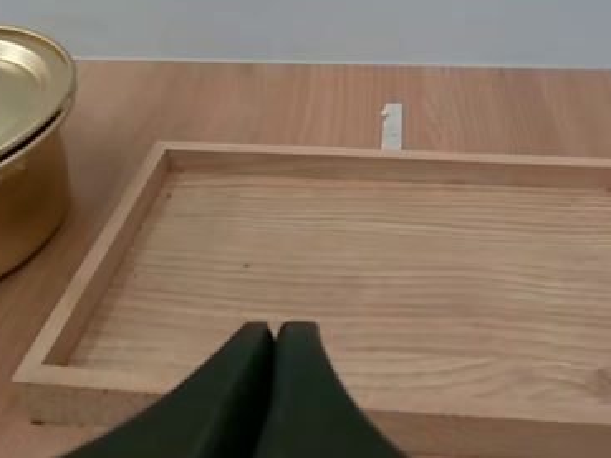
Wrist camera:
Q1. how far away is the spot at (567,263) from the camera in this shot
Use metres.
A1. 0.289 m.

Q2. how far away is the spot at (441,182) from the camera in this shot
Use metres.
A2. 0.339 m.

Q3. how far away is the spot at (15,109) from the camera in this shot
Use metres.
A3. 0.303 m.

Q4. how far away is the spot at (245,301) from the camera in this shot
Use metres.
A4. 0.285 m.

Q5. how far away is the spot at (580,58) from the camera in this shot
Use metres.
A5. 0.444 m.

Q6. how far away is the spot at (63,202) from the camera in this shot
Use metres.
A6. 0.342 m.

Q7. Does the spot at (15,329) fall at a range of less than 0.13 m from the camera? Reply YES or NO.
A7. NO.

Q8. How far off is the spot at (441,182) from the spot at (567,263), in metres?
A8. 0.080 m.

